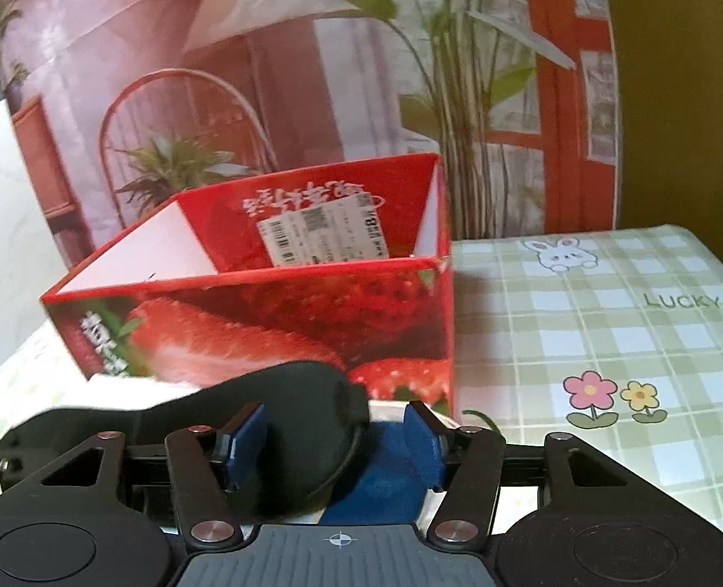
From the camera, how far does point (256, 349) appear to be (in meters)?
0.239

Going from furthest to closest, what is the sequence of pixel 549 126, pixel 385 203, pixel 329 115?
pixel 329 115
pixel 549 126
pixel 385 203

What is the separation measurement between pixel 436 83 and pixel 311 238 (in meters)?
0.271

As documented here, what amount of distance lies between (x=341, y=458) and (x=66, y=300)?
25.4 cm

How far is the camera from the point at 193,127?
624mm

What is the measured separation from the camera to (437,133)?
20.88 inches

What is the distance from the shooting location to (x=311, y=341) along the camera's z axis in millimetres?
228

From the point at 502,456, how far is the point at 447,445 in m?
0.014

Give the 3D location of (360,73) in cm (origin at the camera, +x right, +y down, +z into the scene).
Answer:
(0.2, -30.3, 51.2)

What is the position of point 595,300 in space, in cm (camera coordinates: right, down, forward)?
(22.5, 0.5, 35.1)

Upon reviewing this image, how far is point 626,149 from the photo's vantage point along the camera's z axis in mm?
452

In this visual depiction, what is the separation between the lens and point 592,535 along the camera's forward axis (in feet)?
0.160

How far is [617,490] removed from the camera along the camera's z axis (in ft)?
0.196

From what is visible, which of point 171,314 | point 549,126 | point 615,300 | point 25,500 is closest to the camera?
point 25,500

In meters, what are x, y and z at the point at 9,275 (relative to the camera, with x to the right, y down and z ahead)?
(-1.022, -0.067, 0.879)

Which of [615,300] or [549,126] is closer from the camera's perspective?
[615,300]

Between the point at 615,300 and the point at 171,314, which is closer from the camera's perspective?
the point at 171,314

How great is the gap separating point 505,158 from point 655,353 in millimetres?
337

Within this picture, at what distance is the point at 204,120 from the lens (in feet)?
2.000

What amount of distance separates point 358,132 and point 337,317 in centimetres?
42.3

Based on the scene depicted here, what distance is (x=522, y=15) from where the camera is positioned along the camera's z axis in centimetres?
40.6

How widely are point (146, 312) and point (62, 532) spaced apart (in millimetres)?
220

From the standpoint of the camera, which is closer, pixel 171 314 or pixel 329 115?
pixel 171 314
